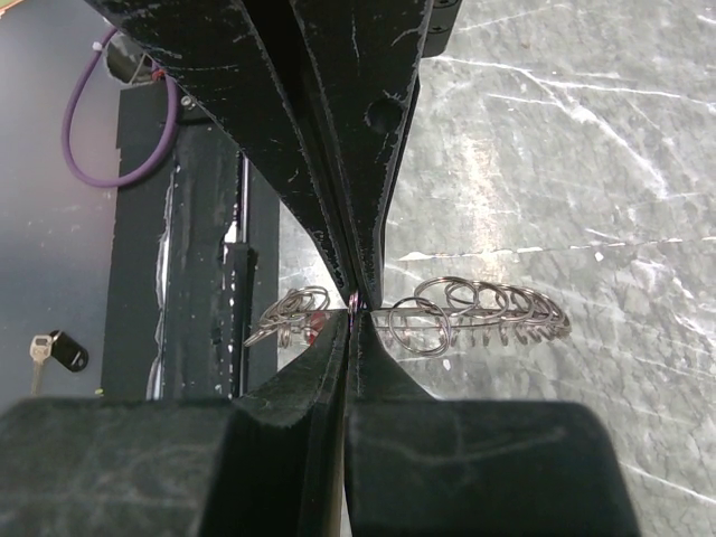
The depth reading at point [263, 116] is 8.8 centimetres.
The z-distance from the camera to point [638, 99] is 35.9 centimetres.
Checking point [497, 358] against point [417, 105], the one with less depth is point [497, 358].
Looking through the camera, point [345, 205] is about 11.2 centimetres away.
